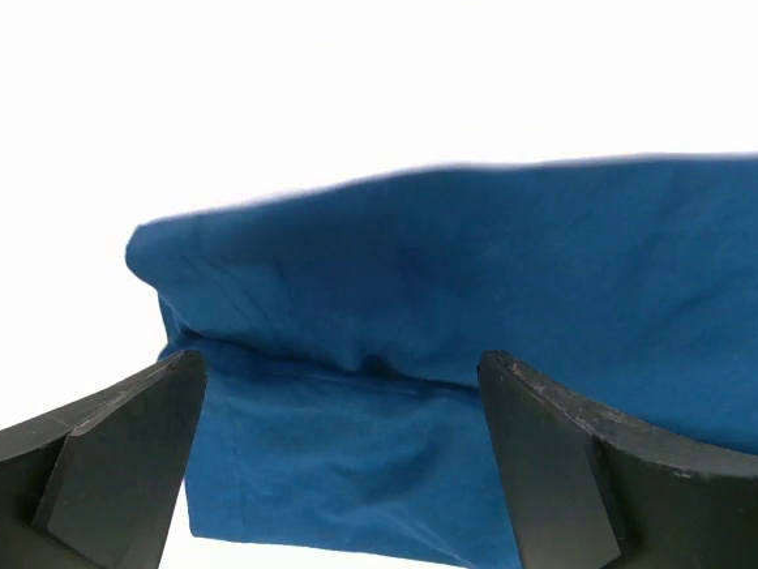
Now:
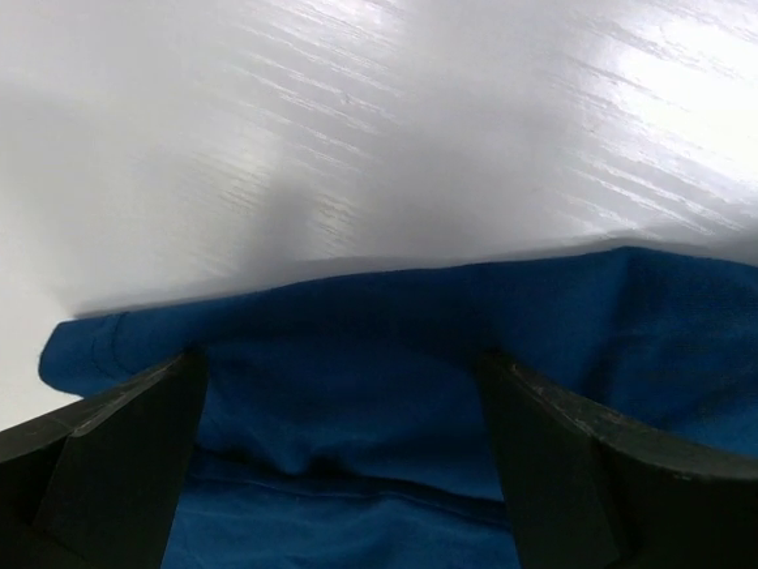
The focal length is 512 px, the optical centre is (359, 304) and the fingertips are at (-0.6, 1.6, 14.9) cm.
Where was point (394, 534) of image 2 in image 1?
[437, 440]
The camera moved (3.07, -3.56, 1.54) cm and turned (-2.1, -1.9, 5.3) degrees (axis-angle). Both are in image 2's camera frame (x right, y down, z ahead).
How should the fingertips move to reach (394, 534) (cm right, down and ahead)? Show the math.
Match in image 1: (437, 440)
Lens distortion: small
Corrected for the turn = (437, 440) rotated by (2.1, 1.9, -5.3) degrees = (465, 412)
Parallax in y = 412 - 534 = -122 px
Pixels from centre = 412 - 304 = 108 px
Depth = (focal length × move down - pixels from centre × move ahead) / parallax = (512 × (-3.56) - 108 × 1.54) / (-122) = (-1822.72 - 166.32) / (-122) = -1989.04 / (-122) = 16.3 cm
Right of the camera = (x - centre x) × depth / focal length = (394 - 359) × 16.3 / 512 = 1.1 cm
Down from the camera = (y - centre y) × depth / focal length = (534 - 304) × 16.3 / 512 = 7.3 cm
From the fingertips = (right, down, depth) - fingertips = (1.1, 7.3, 16.3) - (-0.6, 1.6, 14.9) = (1.7, 5.7, 1.4) cm
Between the fingers? no
